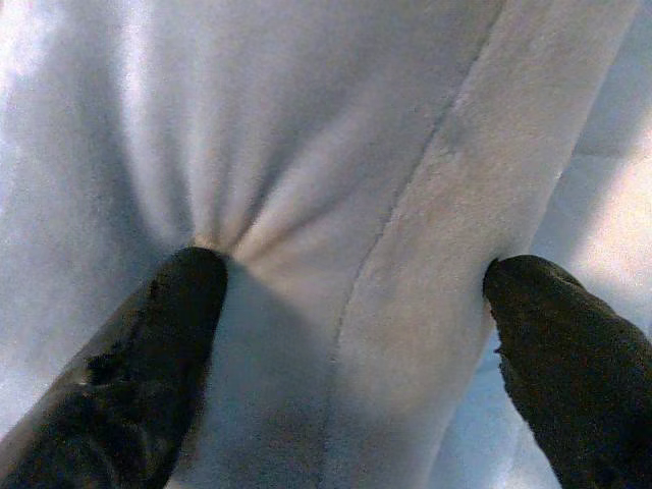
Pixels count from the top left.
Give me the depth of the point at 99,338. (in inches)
2.5in from the camera.

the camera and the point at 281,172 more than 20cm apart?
No.

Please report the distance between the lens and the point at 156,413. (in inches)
Around 2.5in.

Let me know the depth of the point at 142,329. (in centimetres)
It's about 6.7cm away.

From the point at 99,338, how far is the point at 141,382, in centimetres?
Straight line: 1.0cm.

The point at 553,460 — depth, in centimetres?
Close to 7.1cm.

